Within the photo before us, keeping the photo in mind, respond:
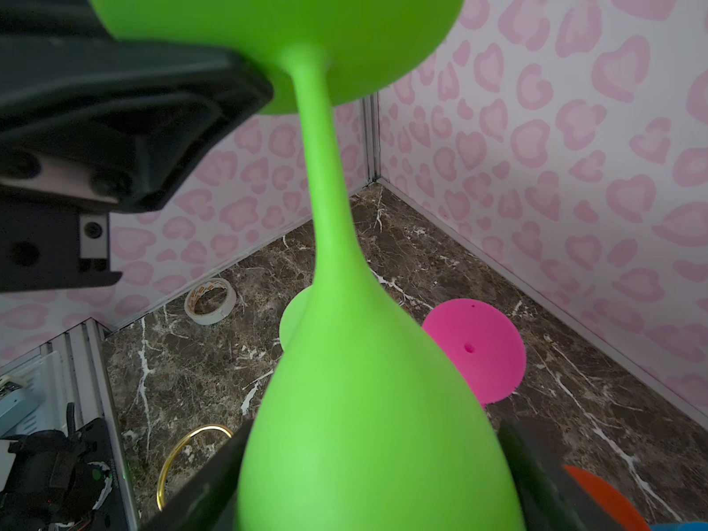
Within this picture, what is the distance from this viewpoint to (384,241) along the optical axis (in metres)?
0.69

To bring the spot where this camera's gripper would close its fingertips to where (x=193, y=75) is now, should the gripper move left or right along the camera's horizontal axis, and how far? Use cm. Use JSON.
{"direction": "left", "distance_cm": 3.9}

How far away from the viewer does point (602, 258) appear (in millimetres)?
449

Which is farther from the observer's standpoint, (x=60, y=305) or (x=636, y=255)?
(x=60, y=305)

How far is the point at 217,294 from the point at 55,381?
0.30 meters

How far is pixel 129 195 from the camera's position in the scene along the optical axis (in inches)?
4.16

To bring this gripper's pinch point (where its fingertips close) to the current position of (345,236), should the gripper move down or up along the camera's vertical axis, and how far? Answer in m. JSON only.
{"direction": "up", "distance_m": 0.057}

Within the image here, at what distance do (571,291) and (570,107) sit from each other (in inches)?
12.02

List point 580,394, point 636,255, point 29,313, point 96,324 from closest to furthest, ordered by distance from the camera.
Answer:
point 636,255 < point 580,394 < point 29,313 < point 96,324

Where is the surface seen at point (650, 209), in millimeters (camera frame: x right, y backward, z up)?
(402, -370, 71)

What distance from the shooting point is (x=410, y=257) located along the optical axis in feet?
2.17

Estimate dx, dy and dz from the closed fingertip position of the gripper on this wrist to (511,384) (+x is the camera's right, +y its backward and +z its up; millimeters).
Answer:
(100, -98, -24)

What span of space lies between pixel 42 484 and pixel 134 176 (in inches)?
18.28

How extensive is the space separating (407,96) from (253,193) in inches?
15.95

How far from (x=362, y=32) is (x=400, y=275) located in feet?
1.91

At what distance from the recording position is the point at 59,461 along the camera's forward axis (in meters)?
0.39

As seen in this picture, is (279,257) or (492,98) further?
(279,257)

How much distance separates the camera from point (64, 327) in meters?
0.64

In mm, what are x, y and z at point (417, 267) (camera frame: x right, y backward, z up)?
(141, -640, -4)

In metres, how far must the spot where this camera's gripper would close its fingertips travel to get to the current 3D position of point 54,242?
0.12

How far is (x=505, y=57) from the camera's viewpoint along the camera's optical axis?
437mm

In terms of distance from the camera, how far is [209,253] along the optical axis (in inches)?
29.01

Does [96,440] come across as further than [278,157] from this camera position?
No

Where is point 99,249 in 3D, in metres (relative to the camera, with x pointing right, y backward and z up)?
(-0.096, -0.122, 0.006)

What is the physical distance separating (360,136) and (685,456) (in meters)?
0.84

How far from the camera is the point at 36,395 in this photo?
0.57 m

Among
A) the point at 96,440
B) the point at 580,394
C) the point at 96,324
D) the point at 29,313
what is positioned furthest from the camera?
the point at 96,324
